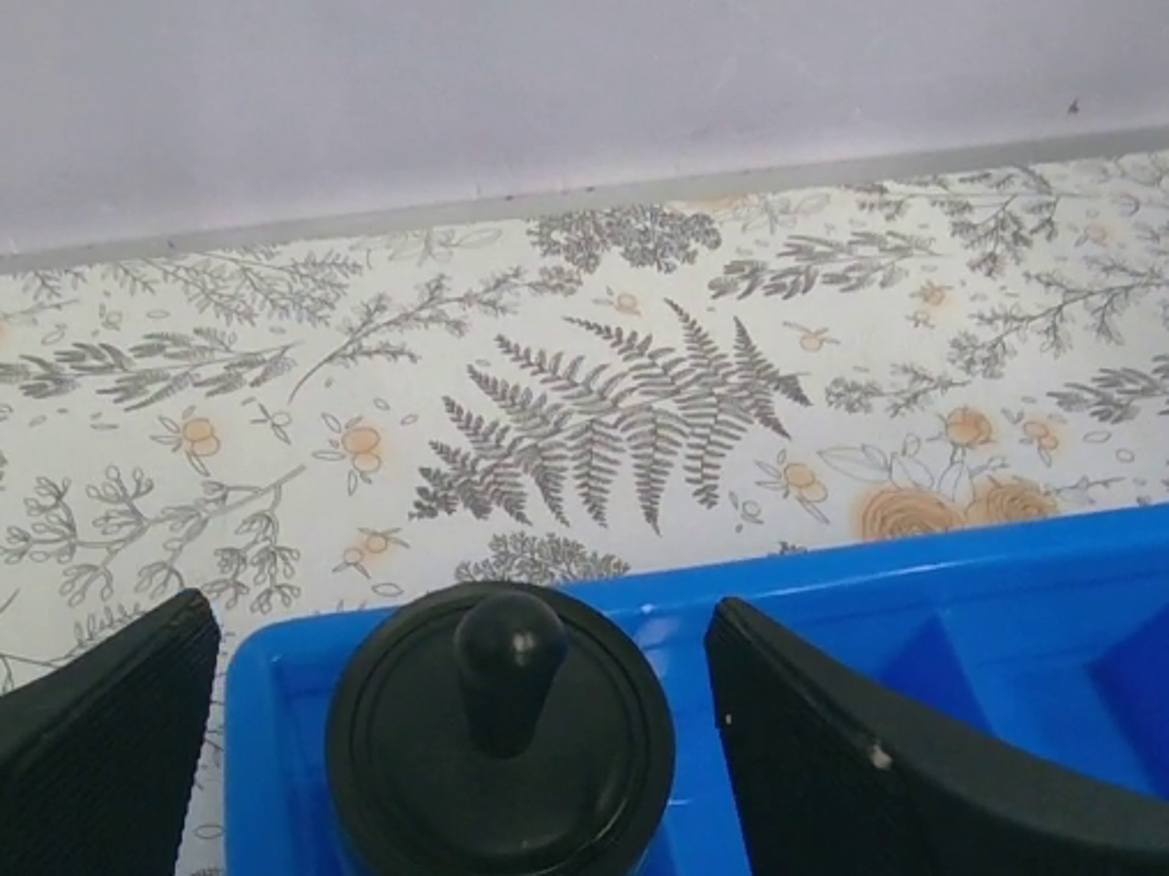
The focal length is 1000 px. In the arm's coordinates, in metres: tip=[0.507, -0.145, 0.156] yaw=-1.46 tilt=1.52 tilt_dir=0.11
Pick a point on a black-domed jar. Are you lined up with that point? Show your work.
Black-domed jar: pixel (499, 791)
Spot straight below the gripper: (465, 614)
Gap right in the picture ≈ 0.007 m
Gap up in the picture ≈ -0.016 m
Picture right, in the arm's axes = (cos(yaw), sin(yaw)) = (cos(-1.46), sin(-1.46)) = (0.111, -0.994)
Picture up, in the arm's axes = (-sin(yaw), cos(yaw)) = (0.994, 0.111)
Move = gap right * picture right + gap up * picture up = 0.007 * (0.111, -0.994) + (-0.016) * (0.994, 0.111) = (-0.015, -0.009) m
Goal = tip + move = (0.507, -0.145) + (-0.015, -0.009) = (0.492, -0.154) m
Length of the move = sqrt((-0.015)^2 + (-0.009)^2) = 0.017 m
Lined up (within 0.02 m)? 0.017 < 0.02, so yes
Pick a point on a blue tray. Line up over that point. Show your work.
Blue tray: pixel (1112, 618)
Spot straight below the gripper: (465, 614)
Gap right in the picture ≈ 0.184 m
Gap up in the picture ≈ 0.061 m
Picture right, in the arm's axes = (cos(yaw), sin(yaw)) = (cos(-1.46), sin(-1.46)) = (0.111, -0.994)
Picture up, in the arm's axes = (-sin(yaw), cos(yaw)) = (0.994, 0.111)
Move = gap right * picture right + gap up * picture up = 0.184 * (0.111, -0.994) + 0.061 * (0.994, 0.111) = (0.081, -0.176) m
Goal = tip + move = (0.507, -0.145) + (0.081, -0.176) = (0.588, -0.321) m
Length of the move = sqrt(0.081^2 + (-0.176)^2) = 0.194 m
Lined up already (within 0.02 m)? 0.194 >= 0.02, so no
